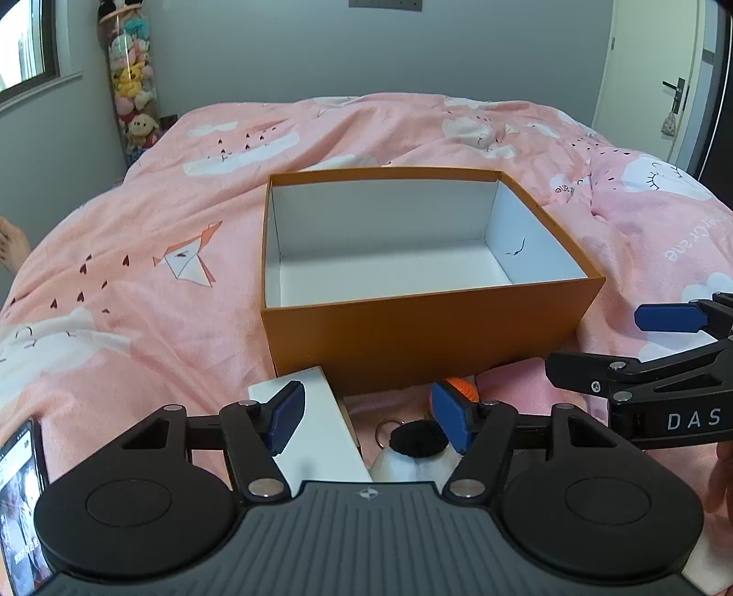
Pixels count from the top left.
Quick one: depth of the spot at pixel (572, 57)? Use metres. Roughly 1.555 metres
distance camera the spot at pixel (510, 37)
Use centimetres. Roughly 149.8 centimetres
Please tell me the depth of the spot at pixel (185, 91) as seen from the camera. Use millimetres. Roughly 1537 millimetres
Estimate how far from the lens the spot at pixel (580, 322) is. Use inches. Roughly 11.9 inches
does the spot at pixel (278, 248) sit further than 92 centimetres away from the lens No
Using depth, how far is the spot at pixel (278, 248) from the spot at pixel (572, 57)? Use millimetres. Roughly 2504 millimetres
